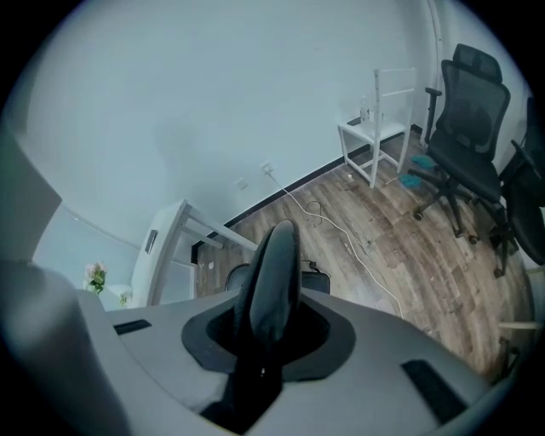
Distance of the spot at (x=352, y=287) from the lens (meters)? Around 0.709 meters.
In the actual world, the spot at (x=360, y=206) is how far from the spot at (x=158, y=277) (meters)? About 1.359 meters, straight-line.
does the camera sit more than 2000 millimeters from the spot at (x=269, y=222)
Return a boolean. False
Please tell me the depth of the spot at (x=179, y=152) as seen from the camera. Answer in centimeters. I'd say 73.7 centimeters.
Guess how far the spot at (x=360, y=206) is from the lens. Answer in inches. About 36.2 inches from the camera.
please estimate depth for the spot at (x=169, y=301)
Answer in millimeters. The camera is 1002 millimeters from the spot at (x=169, y=301).
